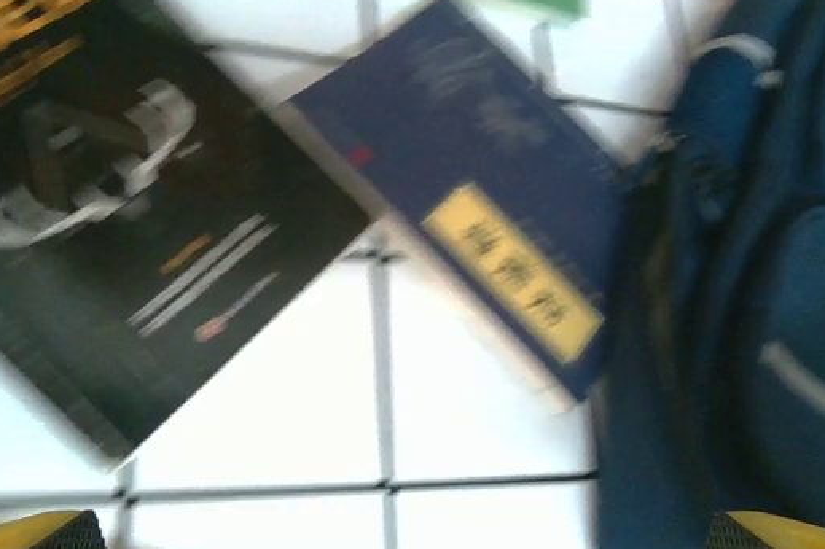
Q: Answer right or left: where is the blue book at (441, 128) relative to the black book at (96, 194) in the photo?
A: Right
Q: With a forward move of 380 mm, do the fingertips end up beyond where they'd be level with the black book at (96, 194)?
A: Yes
